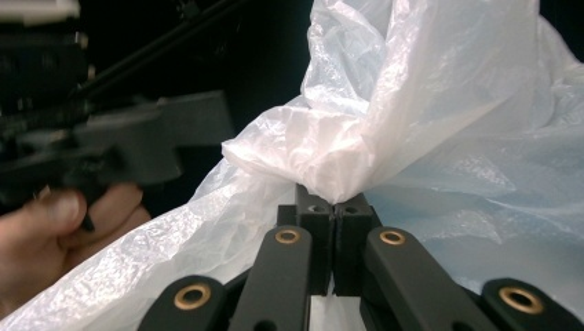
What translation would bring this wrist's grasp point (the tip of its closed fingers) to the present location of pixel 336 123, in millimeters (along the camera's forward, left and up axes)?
(-4, -7, 22)

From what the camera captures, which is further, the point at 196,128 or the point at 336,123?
the point at 196,128

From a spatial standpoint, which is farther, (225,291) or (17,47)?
(17,47)

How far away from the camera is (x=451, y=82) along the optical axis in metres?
0.11

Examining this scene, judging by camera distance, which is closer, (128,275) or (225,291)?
(225,291)

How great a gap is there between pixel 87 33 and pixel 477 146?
0.90 m

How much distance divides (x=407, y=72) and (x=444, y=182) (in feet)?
0.22

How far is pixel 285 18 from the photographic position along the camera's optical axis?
0.92 m

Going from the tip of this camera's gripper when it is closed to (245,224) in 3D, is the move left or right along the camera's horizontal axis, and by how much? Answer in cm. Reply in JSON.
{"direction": "left", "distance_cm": 2.8}

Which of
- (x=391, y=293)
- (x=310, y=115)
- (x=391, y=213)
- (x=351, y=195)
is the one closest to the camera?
(x=391, y=293)

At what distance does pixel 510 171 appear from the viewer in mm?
149

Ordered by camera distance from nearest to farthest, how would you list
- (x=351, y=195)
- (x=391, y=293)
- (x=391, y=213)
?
(x=391, y=293)
(x=351, y=195)
(x=391, y=213)

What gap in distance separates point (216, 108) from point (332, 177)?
7.6cm

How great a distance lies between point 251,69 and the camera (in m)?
0.95

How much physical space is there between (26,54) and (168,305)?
0.572 feet

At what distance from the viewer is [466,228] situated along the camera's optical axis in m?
0.14

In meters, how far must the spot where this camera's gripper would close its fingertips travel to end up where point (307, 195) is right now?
0.02

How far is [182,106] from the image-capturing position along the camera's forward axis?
0.15 metres

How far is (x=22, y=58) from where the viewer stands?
15.5cm

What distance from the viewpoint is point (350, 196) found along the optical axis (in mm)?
93

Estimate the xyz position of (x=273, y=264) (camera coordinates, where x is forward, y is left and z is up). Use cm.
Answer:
(6.6, 0.4, -2.2)

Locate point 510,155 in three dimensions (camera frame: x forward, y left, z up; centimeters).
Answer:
(14.9, -11.0, 0.5)

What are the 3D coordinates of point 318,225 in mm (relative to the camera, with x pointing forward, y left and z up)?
(84, -8, -17)

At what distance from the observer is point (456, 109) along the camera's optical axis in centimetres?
11.6

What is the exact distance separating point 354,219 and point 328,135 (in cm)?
3.6

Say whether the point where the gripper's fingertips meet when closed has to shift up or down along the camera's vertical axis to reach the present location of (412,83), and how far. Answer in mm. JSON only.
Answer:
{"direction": "up", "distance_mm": 35}
